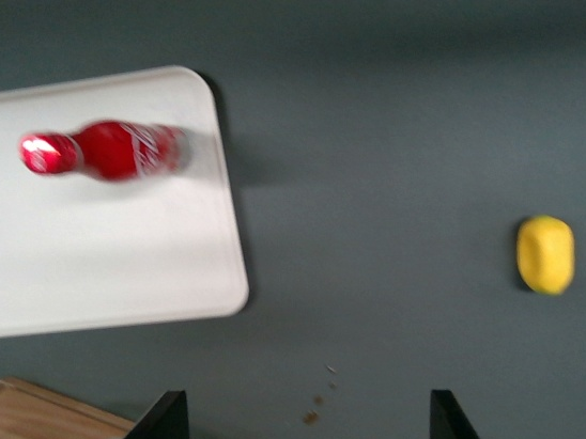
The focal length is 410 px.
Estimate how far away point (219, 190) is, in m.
0.443
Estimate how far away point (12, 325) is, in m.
0.498
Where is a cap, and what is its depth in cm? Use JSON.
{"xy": [48, 154], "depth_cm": 26.3}
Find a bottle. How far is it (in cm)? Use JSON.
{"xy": [109, 150], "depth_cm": 30.8}
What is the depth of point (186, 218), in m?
0.453
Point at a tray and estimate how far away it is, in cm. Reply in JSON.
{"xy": [83, 251], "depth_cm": 46.9}
